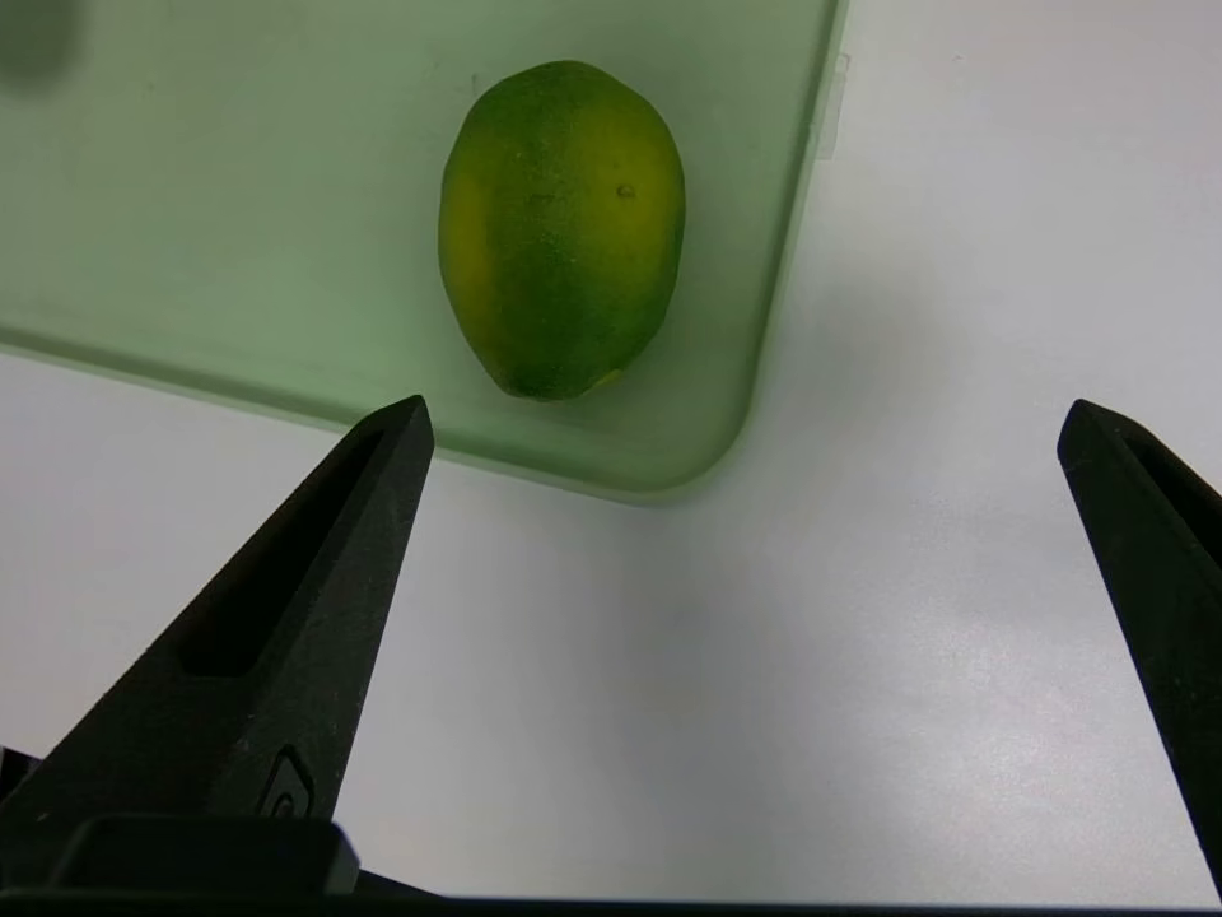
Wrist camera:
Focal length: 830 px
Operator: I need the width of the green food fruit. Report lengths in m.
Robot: Looks like 0.059 m.
